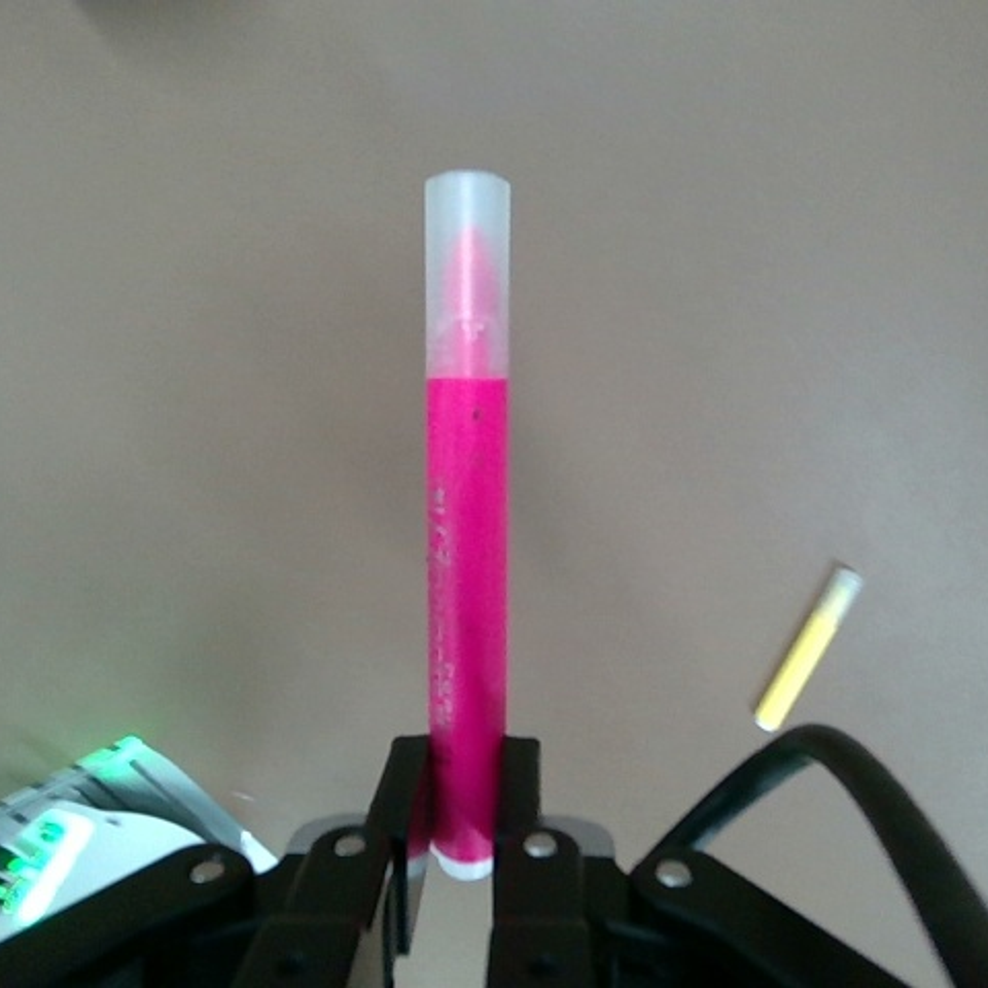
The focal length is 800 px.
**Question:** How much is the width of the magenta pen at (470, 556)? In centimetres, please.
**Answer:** 1.3 cm

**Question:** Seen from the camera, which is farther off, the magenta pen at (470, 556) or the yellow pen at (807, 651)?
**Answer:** the yellow pen

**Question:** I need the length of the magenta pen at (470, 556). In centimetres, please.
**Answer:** 12.5 cm

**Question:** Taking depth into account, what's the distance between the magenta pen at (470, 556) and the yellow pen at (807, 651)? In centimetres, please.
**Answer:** 44.7 cm

